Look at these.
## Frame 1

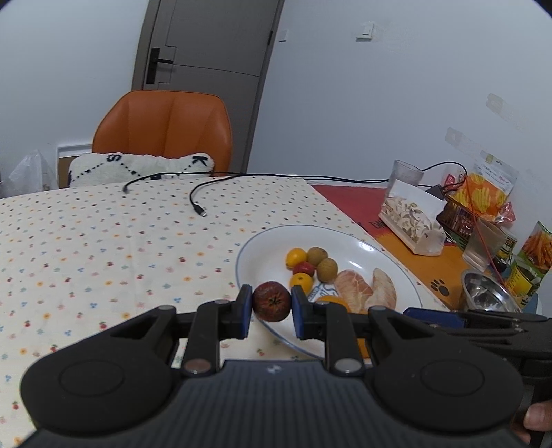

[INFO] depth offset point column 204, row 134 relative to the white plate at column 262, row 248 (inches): 19
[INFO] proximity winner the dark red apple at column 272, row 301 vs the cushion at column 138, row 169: dark red apple
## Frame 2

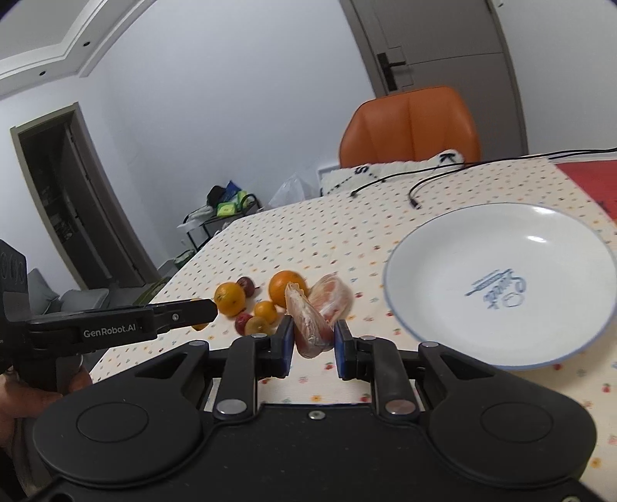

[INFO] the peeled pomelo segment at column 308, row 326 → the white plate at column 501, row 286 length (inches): 7
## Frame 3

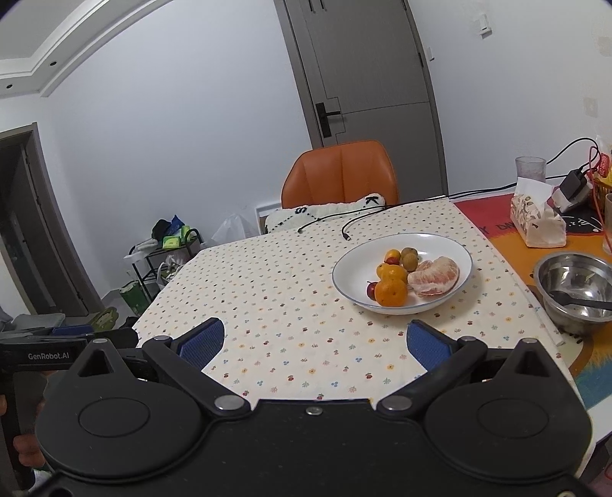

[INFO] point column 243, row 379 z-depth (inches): 13
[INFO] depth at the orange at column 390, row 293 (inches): 14
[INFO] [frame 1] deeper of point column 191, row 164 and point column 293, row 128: point column 293, row 128
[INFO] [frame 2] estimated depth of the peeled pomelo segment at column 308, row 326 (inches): 5
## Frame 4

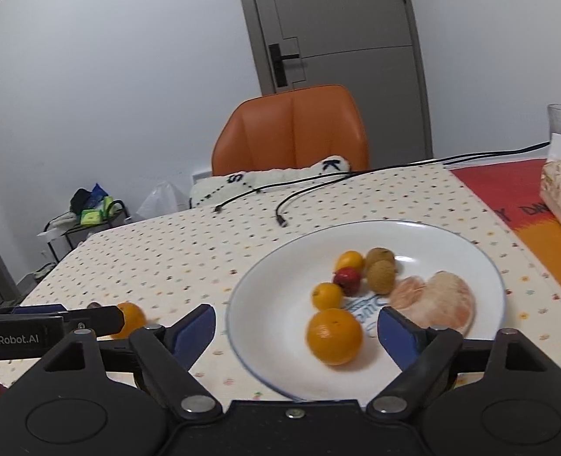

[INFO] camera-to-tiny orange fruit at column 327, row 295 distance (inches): 10
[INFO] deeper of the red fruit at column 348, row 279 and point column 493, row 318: red fruit at column 348, row 279
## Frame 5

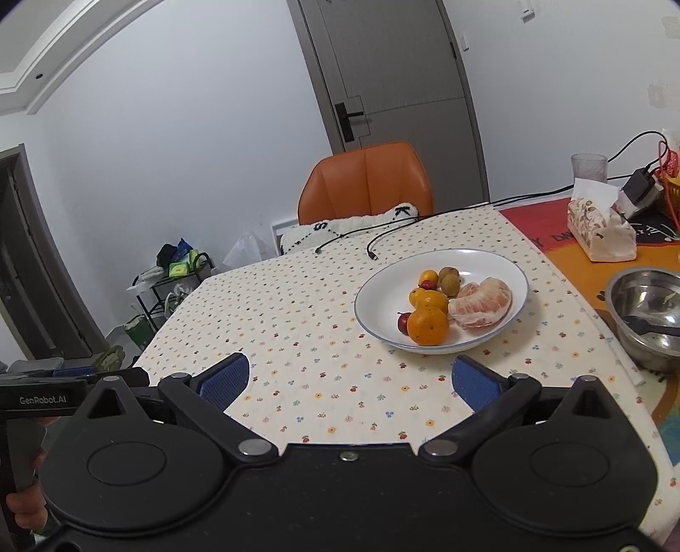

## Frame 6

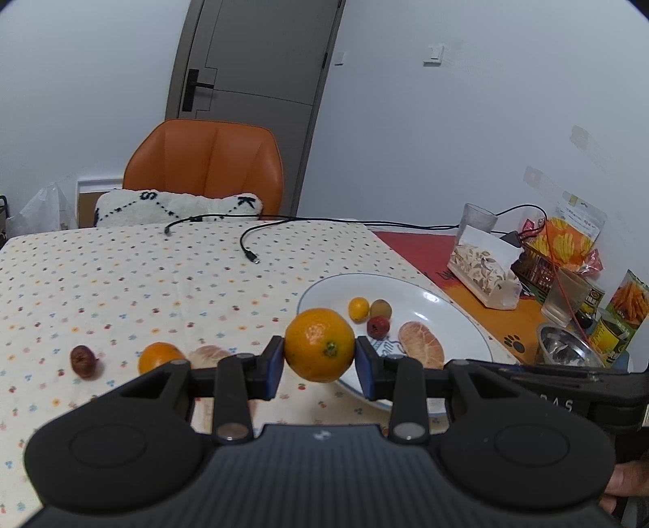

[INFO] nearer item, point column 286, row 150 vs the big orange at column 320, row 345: big orange at column 320, row 345
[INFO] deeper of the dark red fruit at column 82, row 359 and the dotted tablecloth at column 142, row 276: dotted tablecloth
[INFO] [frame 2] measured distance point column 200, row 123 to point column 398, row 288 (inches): 83
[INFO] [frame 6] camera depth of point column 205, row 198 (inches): 30
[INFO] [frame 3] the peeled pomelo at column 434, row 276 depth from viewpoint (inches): 14
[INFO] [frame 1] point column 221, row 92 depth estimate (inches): 59
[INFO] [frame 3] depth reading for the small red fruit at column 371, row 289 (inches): 15
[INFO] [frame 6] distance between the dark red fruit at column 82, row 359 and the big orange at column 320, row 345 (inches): 8
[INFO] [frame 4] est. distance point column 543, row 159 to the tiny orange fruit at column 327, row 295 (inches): 21
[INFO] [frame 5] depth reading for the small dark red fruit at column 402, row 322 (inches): 14
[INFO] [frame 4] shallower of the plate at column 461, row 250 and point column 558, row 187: plate at column 461, row 250
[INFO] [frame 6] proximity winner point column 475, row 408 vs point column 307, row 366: point column 475, row 408
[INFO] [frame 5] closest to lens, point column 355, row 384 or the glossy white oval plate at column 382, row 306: point column 355, row 384
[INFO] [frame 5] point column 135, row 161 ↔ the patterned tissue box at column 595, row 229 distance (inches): 95
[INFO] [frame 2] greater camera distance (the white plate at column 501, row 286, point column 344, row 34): point column 344, row 34
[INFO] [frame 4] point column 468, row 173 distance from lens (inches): 18
